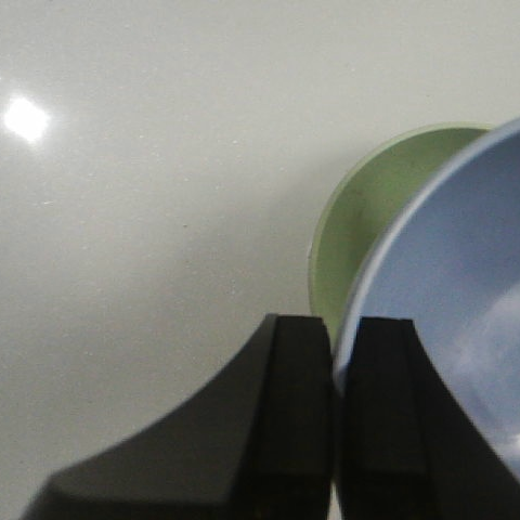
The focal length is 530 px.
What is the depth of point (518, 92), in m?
0.292
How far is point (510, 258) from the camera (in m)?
0.158
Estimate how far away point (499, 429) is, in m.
0.161
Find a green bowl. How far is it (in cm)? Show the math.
Pixel: (390, 173)
Opposite edges: (310, 298), (435, 125)
Apparent size = sqrt((435 - 310)**2 + (298 - 125)**2) = 213 px
Actual size ~ 8.3 cm
Distance = focal length * actual size / apparent size = 530 * 8.3 / 213 = 20.7 cm
